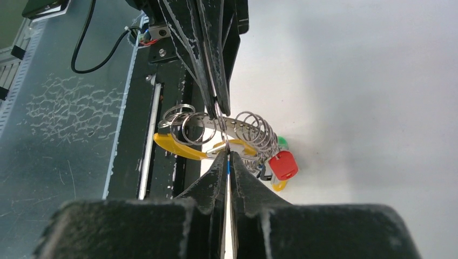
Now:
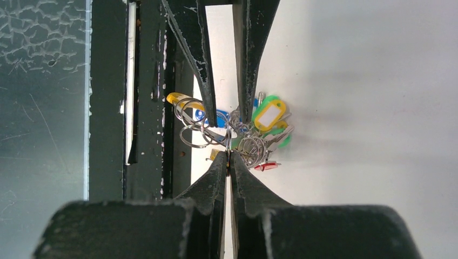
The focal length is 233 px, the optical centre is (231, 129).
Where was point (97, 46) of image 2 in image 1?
[127, 117]
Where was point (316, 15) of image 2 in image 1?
[303, 75]
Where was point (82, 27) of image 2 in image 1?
[118, 105]
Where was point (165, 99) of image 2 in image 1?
[177, 155]
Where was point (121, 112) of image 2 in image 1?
[138, 169]
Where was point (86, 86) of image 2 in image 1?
[113, 149]
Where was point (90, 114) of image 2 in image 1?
[112, 173]
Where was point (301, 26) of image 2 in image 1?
[292, 84]
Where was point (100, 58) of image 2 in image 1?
[128, 126]
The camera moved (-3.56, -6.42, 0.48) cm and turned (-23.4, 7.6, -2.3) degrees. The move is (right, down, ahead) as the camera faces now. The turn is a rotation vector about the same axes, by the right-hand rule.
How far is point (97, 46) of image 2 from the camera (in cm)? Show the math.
Same point in image 1: (127, 117)
Lens distortion: small
With the camera's turn undone = (127, 117) rotated by (23.4, -7.6, 2.3) degrees = (74, 2)
Parallax in y = 2 - 46 = -44 px
Pixels from centre = 2 - 129 = -127 px
Depth = (focal length * move down - pixels from centre * move ahead) / parallax = (233 * (-6.42) - (-127) * 0.48) / (-44) = (-1495.86 - (-60.96)) / (-44) = -1434.9 / (-44) = 32.6 cm
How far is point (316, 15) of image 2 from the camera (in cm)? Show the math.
Same point in image 1: (303, 75)
Lens distortion: small
With the camera's turn undone = (303, 75) rotated by (23.4, -7.6, 2.3) degrees = (285, -35)
Parallax in y = -35 - 15 = -50 px
Pixels from centre = -35 - 129 = -164 px
Depth = (focal length * move down - pixels from centre * move ahead) / parallax = (233 * (-6.42) - (-164) * 0.48) / (-50) = (-1495.86 - (-78.72)) / (-50) = -1417.14 / (-50) = 28.3 cm
